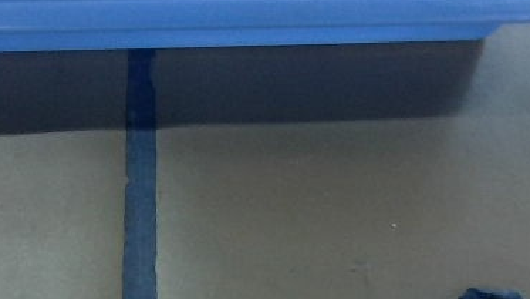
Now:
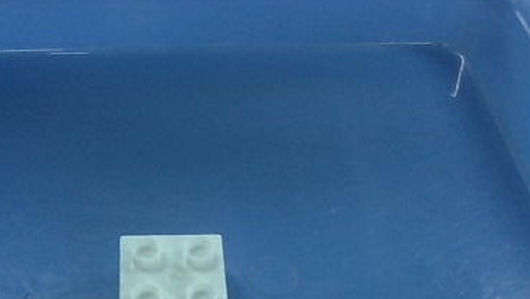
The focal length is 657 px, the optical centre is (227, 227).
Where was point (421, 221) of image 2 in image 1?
out of view
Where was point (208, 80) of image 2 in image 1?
out of view
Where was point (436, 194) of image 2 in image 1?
out of view
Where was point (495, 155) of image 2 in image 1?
out of view
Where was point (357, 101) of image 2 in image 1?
out of view
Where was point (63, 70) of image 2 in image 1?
out of view
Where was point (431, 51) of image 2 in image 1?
out of view
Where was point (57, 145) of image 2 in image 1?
out of view
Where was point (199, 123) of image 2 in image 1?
out of view
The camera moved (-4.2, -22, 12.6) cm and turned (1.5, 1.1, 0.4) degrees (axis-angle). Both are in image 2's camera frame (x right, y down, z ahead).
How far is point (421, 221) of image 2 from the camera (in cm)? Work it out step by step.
In image 1: out of view, so can't triangulate
Depth by eye ≈ 24.2 cm
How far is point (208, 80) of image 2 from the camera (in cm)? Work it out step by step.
In image 1: out of view, so can't triangulate
Depth by eye ≈ 27.4 cm
